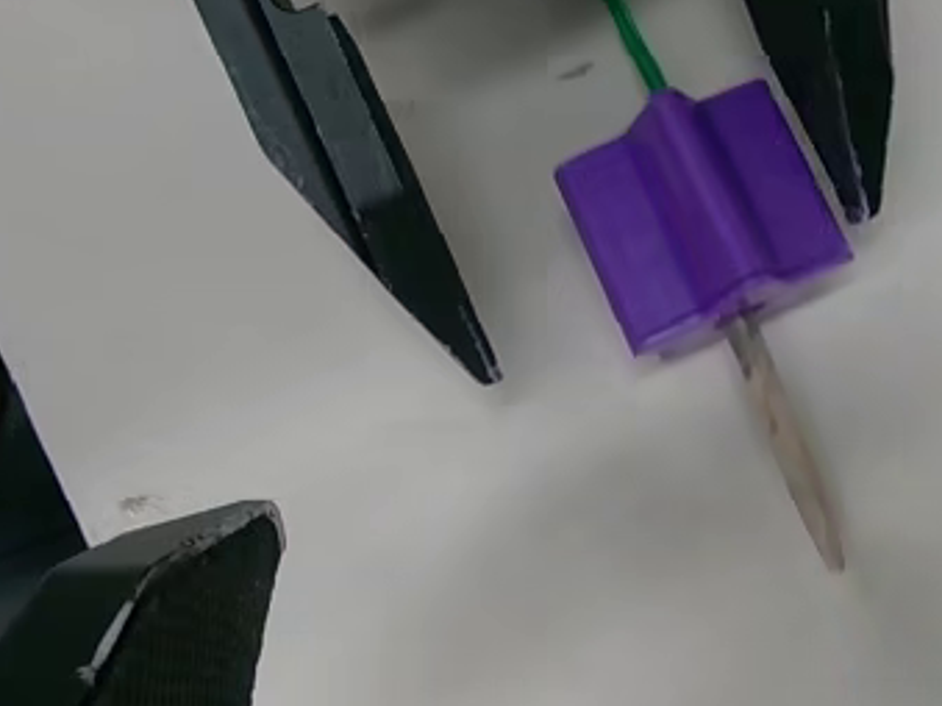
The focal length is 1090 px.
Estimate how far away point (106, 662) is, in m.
0.067
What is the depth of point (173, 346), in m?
0.170
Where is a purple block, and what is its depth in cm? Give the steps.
Position in the image: (704, 220)
Edge pixels: (594, 260), (802, 155)
Size in the image = sqrt((802 - 594)^2 + (260 - 155)^2) = 233 px
Real size: about 3.3 cm
Distance = focal length * real size / size in the image = 1090 * 3.3 / 233 = 15.4 cm
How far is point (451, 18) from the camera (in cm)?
17.2
